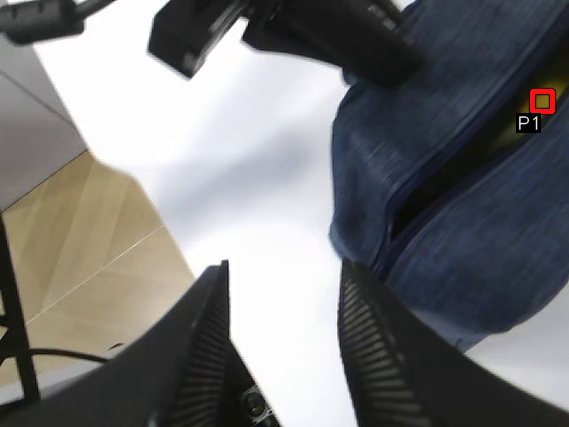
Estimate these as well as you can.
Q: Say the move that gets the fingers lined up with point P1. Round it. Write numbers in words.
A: right by ten centimetres, then up by four centimetres
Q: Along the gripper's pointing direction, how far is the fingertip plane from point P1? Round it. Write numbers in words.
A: six centimetres
